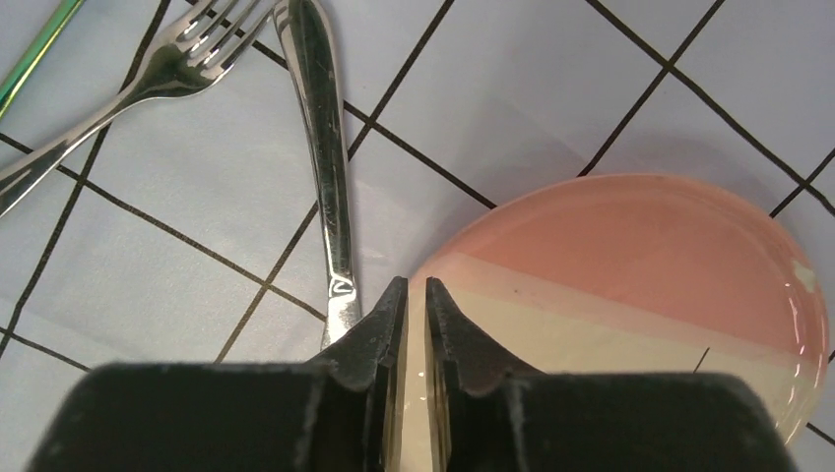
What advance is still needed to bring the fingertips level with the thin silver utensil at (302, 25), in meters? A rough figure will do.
0.07 meters
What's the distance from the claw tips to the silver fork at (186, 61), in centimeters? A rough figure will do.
12 centimeters
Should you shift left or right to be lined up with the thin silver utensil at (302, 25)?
left
